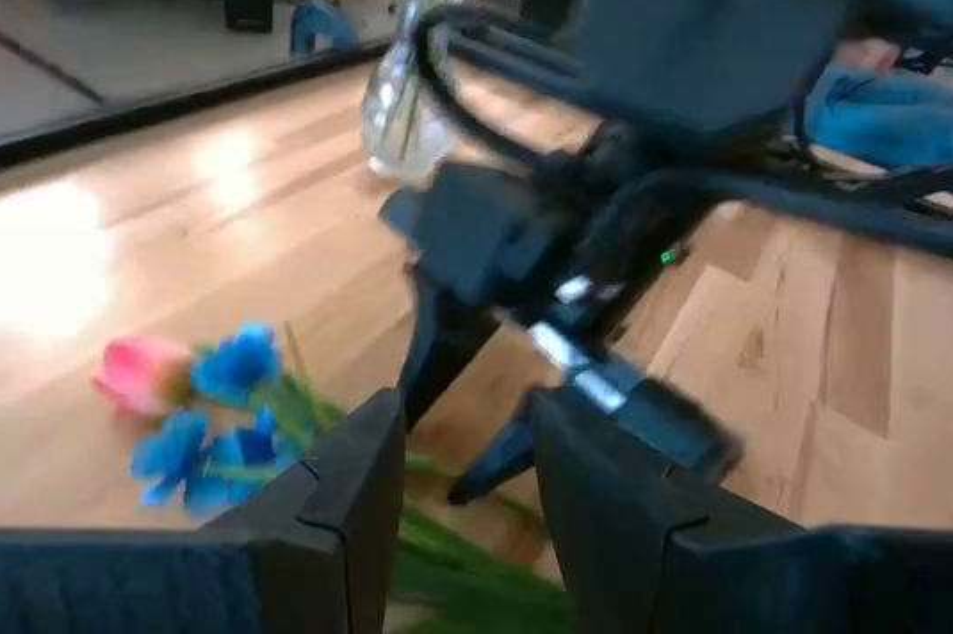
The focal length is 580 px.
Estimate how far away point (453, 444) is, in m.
0.28
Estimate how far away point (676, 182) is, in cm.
19.3
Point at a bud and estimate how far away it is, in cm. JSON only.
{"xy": [141, 371], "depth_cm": 24.6}
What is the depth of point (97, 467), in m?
0.24
